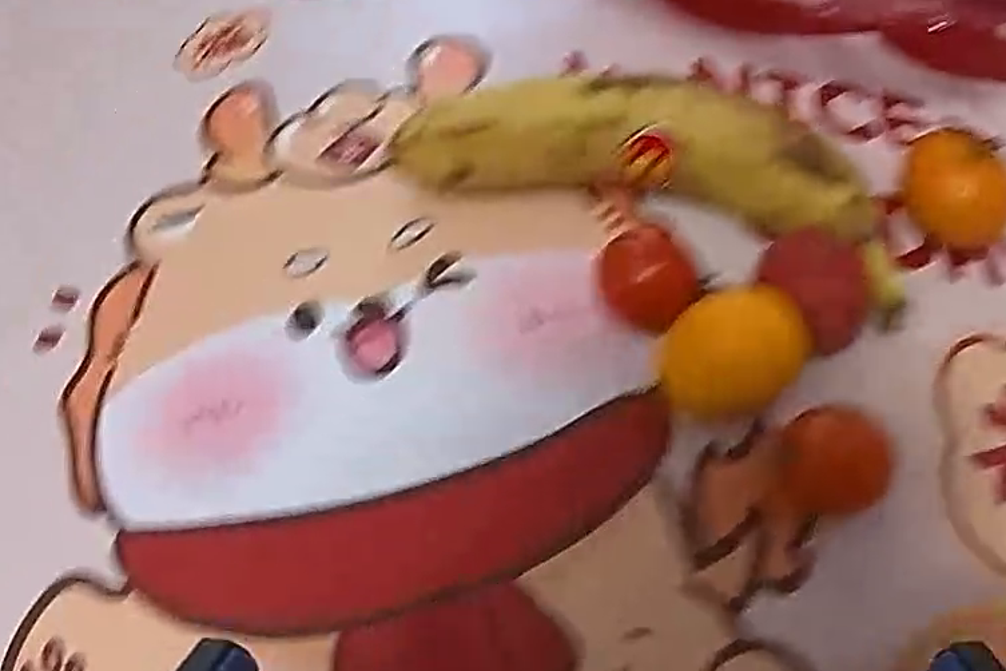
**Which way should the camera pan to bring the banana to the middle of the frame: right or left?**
right

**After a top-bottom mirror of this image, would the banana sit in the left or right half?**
right

